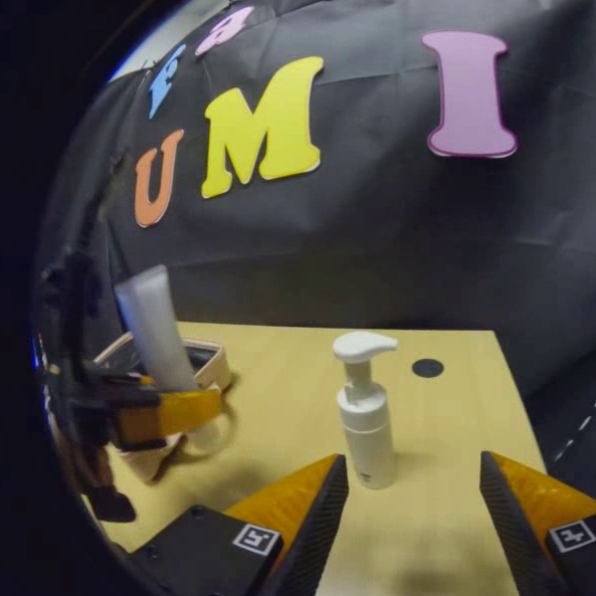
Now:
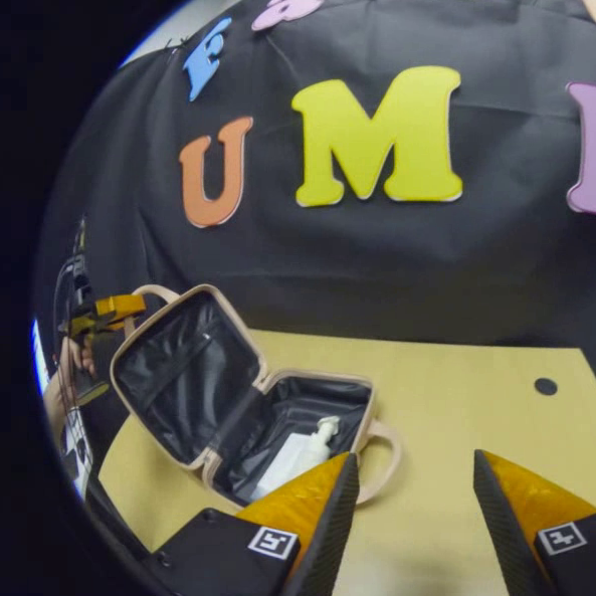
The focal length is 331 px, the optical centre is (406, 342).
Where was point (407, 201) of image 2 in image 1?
[276, 178]
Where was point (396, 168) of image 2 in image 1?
[268, 151]
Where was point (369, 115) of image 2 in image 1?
[252, 111]
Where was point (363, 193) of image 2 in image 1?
[244, 178]
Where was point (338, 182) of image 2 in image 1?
[228, 172]
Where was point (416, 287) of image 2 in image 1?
[294, 264]
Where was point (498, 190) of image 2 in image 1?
[353, 151]
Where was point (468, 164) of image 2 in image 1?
[327, 133]
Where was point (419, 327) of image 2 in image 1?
[304, 305]
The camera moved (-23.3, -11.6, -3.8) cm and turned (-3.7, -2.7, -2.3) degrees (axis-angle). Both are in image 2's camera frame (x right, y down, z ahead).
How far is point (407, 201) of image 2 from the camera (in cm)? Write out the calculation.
Same point in image 1: (276, 178)
Lens distortion: too large to triangulate
Estimated depth ~ 62.1 cm
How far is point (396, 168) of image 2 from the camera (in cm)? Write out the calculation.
Same point in image 1: (268, 151)
Lens distortion: too large to triangulate
Estimated depth ~ 58.3 cm
